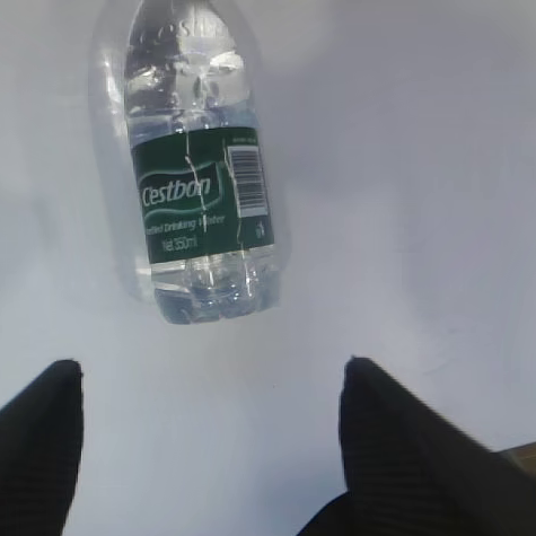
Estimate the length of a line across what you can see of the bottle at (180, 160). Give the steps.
True size ≈ 5.6 cm
Edges: (135, 167), (259, 149)
Size in pixels = √((259 − 135)² + (167 − 149)²) = 125 px
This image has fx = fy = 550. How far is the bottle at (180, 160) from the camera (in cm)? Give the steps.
Distance from the camera = focal length × true size / size in pixels = 550 × 5.6 / 125 = 24.6 cm
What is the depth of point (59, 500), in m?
0.103
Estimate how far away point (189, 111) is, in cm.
23.4
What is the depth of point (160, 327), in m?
0.289
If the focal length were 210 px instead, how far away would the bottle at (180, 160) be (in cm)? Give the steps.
Distance from the camera = focal length × true size / size in pixels = 210 × 5.6 / 125 = 9.4 cm
